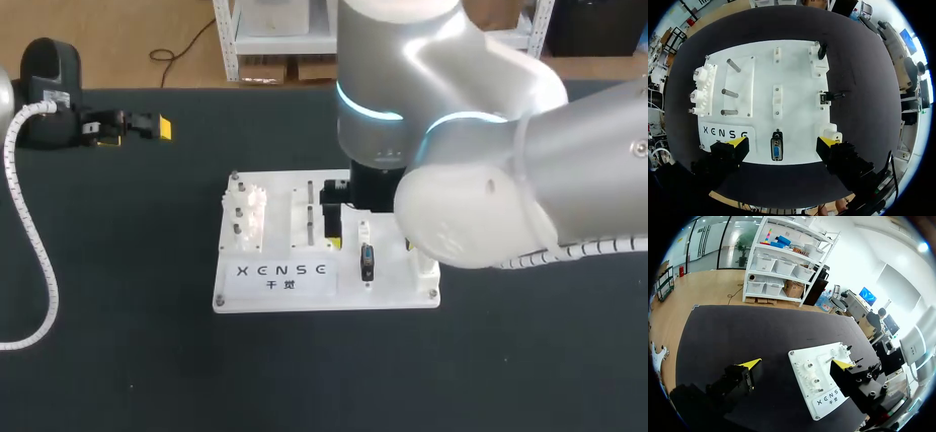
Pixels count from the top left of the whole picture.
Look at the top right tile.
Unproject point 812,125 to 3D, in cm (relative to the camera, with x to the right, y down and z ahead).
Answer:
(4.5, 3.5, 16.2)

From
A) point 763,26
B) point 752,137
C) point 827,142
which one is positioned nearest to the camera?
point 827,142

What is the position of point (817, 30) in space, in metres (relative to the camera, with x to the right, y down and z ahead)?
(0.081, -0.198, 0.186)

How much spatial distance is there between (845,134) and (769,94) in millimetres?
176

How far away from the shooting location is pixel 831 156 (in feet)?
0.217

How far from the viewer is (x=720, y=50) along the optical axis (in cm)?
17.7

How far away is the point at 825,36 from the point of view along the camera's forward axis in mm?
185

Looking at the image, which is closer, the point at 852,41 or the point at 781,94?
the point at 781,94

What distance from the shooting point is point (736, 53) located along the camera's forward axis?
0.169 meters

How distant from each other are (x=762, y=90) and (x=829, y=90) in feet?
0.421

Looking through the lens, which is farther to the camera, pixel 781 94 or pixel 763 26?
pixel 763 26

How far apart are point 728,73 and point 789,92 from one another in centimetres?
13.1

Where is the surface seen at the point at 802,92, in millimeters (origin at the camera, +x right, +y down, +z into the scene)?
(27, -22, 165)

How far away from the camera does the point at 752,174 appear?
0.157 meters

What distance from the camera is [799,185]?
15.7 cm

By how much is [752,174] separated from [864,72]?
1.214 feet

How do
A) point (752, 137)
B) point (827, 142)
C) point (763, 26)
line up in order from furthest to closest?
point (763, 26), point (752, 137), point (827, 142)

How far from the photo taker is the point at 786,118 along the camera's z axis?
16.2 cm

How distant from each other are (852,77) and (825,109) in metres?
0.114

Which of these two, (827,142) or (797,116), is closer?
(827,142)

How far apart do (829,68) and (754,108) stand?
0.560ft

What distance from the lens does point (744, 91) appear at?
6.21 inches

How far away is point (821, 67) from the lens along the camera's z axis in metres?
0.149
